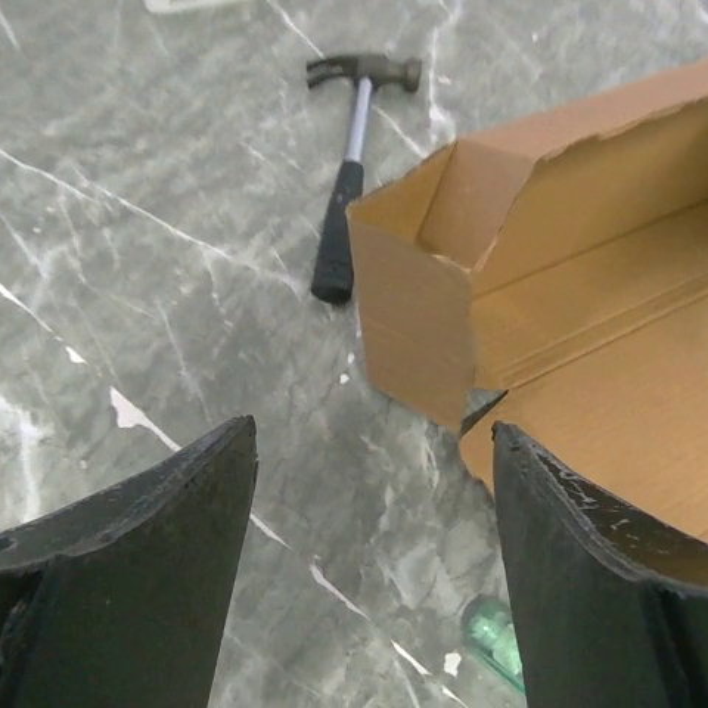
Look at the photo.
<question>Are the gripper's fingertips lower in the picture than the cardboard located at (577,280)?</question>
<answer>yes</answer>
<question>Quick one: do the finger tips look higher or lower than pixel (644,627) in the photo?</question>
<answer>higher</answer>
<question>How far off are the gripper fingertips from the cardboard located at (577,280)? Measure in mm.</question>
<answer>around 198 millimeters</answer>
